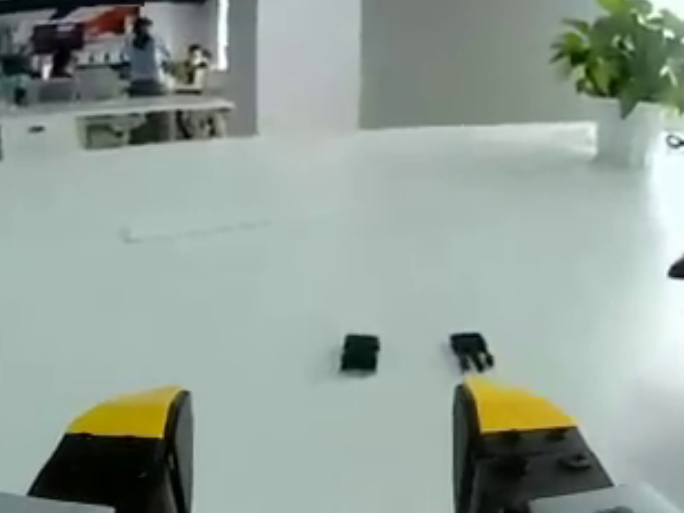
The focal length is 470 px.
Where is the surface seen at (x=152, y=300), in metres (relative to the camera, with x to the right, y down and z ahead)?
(-0.124, 0.033, 0.295)

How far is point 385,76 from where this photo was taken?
11.426 ft

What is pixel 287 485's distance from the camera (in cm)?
16.7

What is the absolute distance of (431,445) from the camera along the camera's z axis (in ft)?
0.62

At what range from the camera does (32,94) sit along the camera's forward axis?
97.70 inches

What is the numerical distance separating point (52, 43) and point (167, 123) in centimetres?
194.5

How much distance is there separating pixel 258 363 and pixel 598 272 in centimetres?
27.5

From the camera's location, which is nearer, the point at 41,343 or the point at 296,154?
the point at 41,343

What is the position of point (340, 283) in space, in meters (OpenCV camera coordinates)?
(-0.001, 0.019, 0.335)

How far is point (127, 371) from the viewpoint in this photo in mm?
222

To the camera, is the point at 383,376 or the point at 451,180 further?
the point at 451,180

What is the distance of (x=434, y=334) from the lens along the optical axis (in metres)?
0.27

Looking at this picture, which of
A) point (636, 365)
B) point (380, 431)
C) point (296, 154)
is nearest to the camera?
point (380, 431)

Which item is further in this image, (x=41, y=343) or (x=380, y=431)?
(x=41, y=343)

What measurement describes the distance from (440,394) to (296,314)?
108 millimetres

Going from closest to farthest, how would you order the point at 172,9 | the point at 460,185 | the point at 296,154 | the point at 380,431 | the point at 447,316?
the point at 380,431 → the point at 447,316 → the point at 460,185 → the point at 296,154 → the point at 172,9

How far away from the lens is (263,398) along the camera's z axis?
215 millimetres

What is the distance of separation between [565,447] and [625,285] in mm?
294

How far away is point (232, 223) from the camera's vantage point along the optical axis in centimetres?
44.3

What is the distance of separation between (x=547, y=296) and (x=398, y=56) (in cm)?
338.2

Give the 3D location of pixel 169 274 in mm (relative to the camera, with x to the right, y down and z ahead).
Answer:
(-126, 16, 334)

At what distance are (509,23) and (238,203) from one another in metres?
2.58

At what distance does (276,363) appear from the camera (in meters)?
0.24
